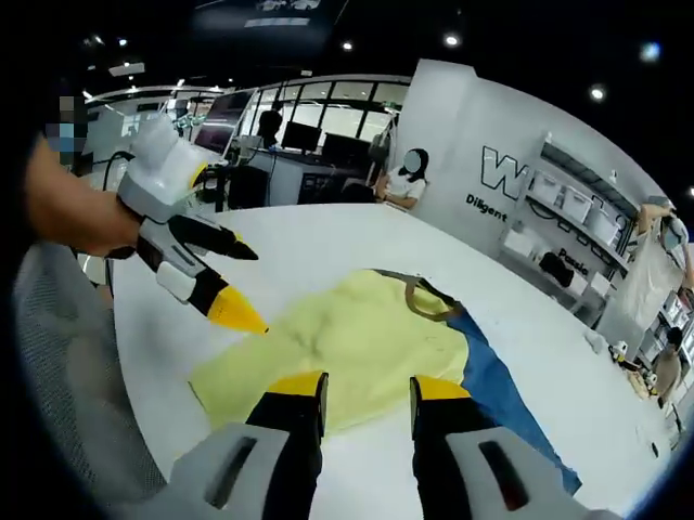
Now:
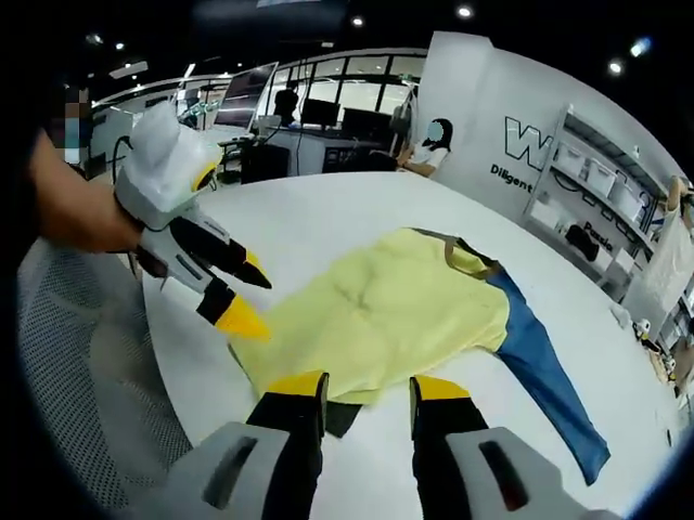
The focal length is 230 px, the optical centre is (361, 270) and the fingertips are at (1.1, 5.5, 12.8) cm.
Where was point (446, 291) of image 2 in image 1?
[403, 336]
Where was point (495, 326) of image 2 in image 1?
[452, 370]
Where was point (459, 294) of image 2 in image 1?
[417, 338]
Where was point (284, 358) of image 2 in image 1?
[237, 401]
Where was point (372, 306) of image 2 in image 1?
[324, 351]
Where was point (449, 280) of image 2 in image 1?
[407, 323]
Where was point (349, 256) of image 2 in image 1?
[307, 298]
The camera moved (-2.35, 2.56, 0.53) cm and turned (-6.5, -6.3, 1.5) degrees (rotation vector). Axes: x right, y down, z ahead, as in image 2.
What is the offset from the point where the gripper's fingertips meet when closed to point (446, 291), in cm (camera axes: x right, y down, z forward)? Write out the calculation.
Match in image 1: (403, 336)
Lens distortion: too large to triangulate
Depth by eye ≈ 30.3 cm
Right of the camera ≈ 11.8 cm
Down from the camera ≈ 2.9 cm
From the fingertips = (right, down, depth) − fingertips = (11.8, 2.9, 30.3) − (1.1, 5.5, 12.8) = (10.7, -2.6, 17.5) cm
Would the fingertips close on that exact spot? no
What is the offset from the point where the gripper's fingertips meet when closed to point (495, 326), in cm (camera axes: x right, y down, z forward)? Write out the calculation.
Match in image 1: (452, 370)
Lens distortion: too large to triangulate
Depth by eye ≈ 26.0 cm
Right of the camera ≈ 17.7 cm
Down from the camera ≈ 7.4 cm
From the fingertips = (right, down, depth) − fingertips = (17.7, 7.4, 26.0) − (1.1, 5.5, 12.8) = (16.6, 1.9, 13.2) cm
Would the fingertips close on that exact spot? no
